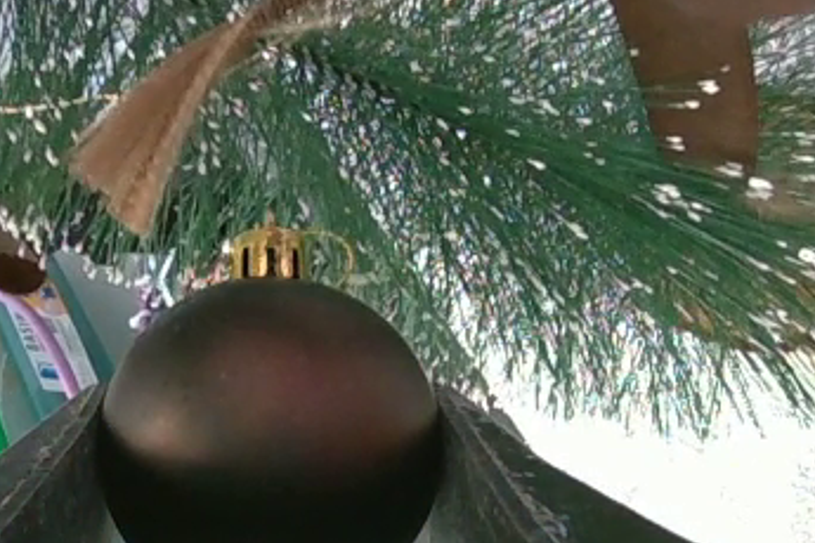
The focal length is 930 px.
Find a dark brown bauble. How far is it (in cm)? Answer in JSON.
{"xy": [270, 433], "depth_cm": 11.9}
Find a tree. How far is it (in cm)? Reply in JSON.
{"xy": [447, 119], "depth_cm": 18.2}
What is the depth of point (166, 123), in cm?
11.4
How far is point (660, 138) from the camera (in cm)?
15.7
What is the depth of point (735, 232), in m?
0.16
